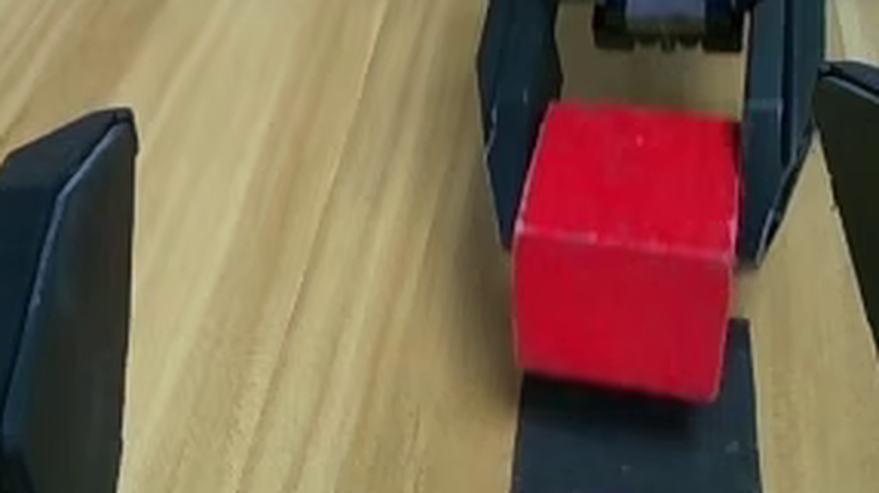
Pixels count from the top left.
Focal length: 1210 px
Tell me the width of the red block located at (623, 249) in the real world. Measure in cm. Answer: around 4.0 cm
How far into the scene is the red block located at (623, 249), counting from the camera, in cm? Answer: around 22.8 cm
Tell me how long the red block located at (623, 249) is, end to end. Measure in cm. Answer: around 5.8 cm
